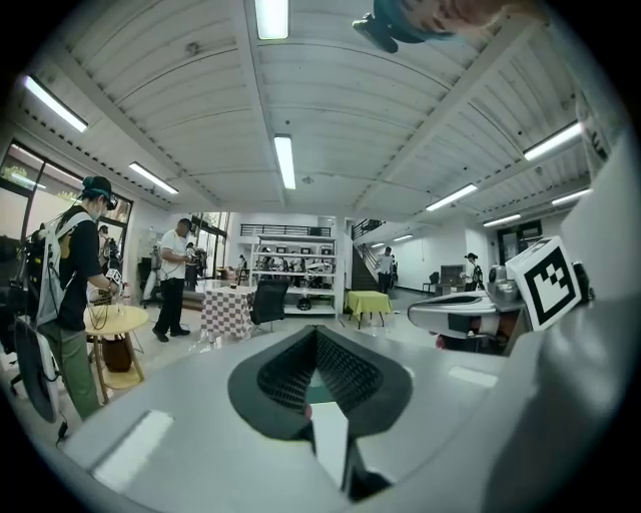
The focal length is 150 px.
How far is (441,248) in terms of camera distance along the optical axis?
4.24 m

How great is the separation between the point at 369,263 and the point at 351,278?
3.229 ft

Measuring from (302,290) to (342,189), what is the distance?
8.201 ft

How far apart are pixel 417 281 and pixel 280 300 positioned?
532.0 centimetres

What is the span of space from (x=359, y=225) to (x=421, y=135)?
16.597 ft

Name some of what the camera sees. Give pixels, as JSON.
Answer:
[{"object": "dark green box", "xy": [318, 388]}]

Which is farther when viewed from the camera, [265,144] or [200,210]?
[200,210]

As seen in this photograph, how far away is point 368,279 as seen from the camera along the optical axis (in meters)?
6.07

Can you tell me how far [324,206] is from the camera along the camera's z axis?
406.9 centimetres

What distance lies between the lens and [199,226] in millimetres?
4988

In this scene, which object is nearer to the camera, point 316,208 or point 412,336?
point 412,336

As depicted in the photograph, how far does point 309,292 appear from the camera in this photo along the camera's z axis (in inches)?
132.64

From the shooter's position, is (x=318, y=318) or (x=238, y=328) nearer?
(x=238, y=328)

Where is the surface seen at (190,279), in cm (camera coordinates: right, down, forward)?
(-399.8, 81.4, 400.0)

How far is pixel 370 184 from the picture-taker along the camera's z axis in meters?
2.94

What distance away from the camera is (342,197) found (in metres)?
3.64

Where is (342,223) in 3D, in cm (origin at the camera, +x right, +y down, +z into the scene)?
(70.9, -81.5, 405.6)

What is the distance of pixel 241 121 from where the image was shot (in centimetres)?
144.6
